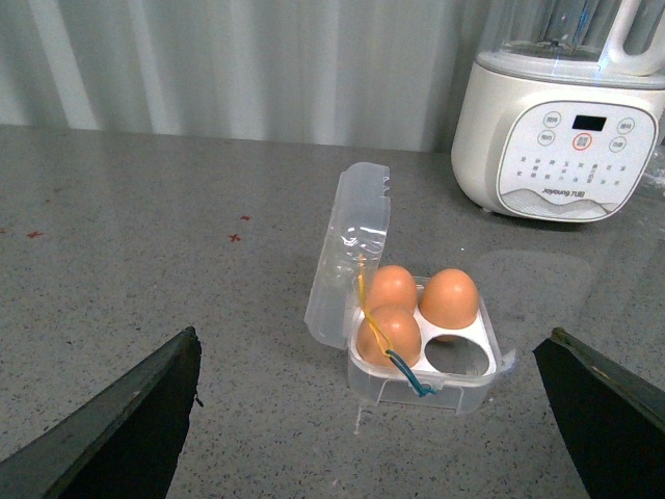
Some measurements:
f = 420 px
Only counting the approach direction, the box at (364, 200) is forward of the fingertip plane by fourteen centimetres.
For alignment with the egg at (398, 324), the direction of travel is right.
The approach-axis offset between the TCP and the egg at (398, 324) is thirteen centimetres.
